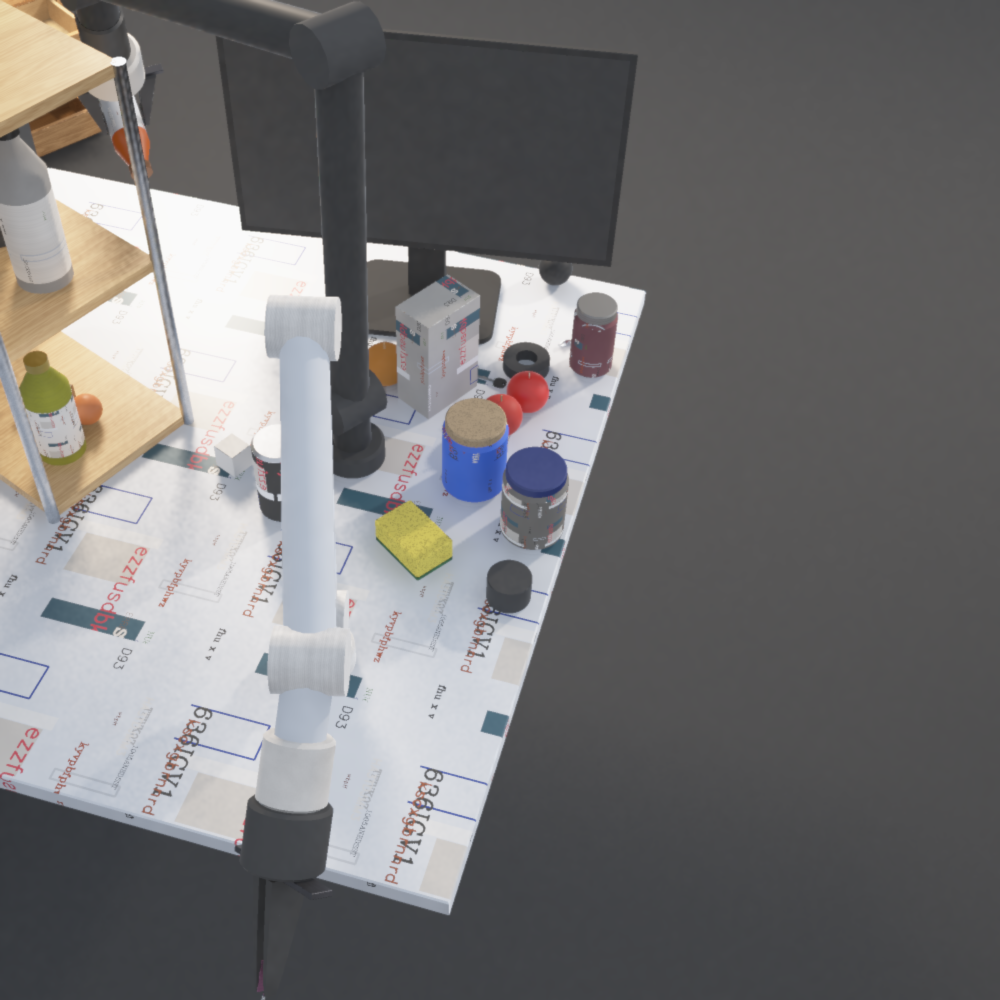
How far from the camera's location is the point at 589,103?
1731 millimetres

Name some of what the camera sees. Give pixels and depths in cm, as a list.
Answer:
- jar (593, 334): 185.4 cm

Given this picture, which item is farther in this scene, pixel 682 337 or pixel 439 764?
pixel 682 337

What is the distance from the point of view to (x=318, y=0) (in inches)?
152.16

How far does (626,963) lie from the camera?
1.992 meters

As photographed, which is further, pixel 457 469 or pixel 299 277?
pixel 299 277

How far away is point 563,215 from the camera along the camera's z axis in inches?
73.49

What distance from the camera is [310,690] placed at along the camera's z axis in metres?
1.181

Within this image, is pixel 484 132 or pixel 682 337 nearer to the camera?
pixel 484 132

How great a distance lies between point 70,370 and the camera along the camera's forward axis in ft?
6.135

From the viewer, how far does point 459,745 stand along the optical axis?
1.510m

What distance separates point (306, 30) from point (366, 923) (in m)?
1.324

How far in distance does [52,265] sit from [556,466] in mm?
647

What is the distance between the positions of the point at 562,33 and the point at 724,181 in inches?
31.51

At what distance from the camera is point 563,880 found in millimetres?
2077

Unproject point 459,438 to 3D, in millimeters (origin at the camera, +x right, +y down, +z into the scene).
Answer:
(-51, -78, 1669)

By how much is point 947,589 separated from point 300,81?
1.519 m

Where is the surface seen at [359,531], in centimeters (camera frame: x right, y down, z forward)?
(-18.2, 4.1, 171.4)
